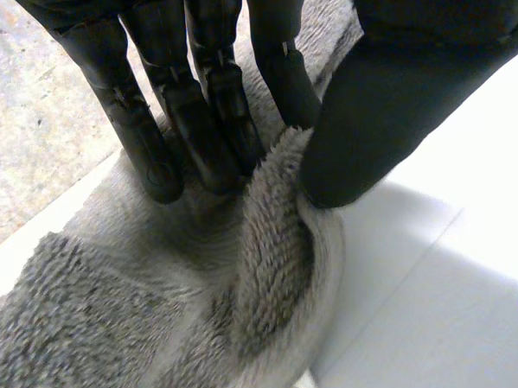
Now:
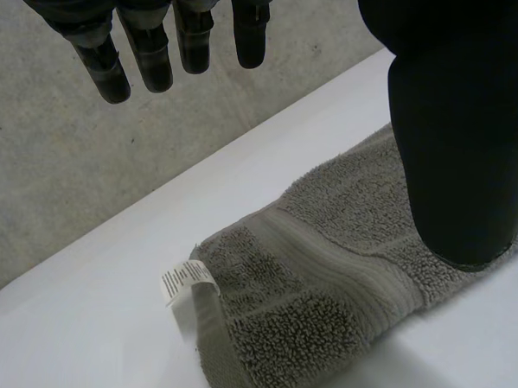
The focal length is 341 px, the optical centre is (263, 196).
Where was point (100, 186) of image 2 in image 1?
[8, 183]
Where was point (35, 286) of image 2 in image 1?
out of view
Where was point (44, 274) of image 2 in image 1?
out of view
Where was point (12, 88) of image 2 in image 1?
out of view
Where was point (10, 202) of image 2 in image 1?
out of view
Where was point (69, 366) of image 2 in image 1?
out of view
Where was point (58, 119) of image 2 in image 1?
out of view
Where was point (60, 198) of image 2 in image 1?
out of view
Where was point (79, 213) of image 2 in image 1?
out of view
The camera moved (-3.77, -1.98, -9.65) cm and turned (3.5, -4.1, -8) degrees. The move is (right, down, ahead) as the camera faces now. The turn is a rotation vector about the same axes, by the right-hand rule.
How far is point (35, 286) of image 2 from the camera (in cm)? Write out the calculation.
In image 1: out of view, so can't triangulate
Depth by eye ≈ 50.8 cm
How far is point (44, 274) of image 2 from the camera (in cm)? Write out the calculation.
In image 1: out of view, so can't triangulate
Depth by eye ≈ 53.8 cm
